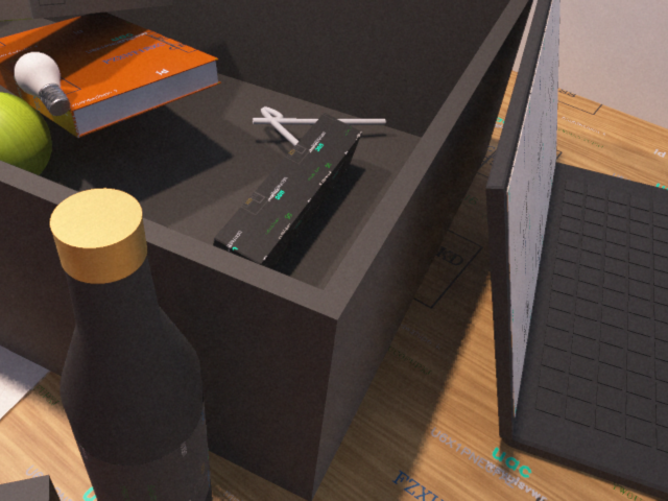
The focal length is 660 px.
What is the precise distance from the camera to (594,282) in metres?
0.53

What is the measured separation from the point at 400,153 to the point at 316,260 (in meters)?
0.17

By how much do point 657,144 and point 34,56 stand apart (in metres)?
0.60

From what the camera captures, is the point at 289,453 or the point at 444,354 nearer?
the point at 289,453

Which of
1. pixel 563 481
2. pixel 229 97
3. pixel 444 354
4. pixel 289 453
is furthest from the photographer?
pixel 229 97

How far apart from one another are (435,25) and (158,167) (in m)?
0.28

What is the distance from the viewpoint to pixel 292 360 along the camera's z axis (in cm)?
30.7

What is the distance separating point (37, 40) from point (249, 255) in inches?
12.43

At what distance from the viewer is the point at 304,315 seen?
0.28m

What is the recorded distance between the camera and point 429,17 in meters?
0.59

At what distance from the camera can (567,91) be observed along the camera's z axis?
2.515ft

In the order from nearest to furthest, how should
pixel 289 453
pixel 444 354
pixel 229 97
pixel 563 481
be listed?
pixel 289 453, pixel 563 481, pixel 444 354, pixel 229 97

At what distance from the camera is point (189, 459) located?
11.98 inches

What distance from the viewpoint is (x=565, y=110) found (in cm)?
73.7

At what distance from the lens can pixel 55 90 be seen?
46.9cm

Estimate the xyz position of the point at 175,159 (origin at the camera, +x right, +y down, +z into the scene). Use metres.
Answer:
(-0.147, -0.085, 0.610)

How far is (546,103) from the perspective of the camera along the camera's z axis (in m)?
0.49

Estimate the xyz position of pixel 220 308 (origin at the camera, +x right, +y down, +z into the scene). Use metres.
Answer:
(-0.053, 0.027, 0.306)

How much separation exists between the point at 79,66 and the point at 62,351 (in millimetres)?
257

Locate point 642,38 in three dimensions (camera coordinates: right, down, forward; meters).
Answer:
(0.313, -0.216, 0.691)

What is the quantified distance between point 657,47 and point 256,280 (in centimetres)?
58.2

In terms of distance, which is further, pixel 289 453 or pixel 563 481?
pixel 563 481
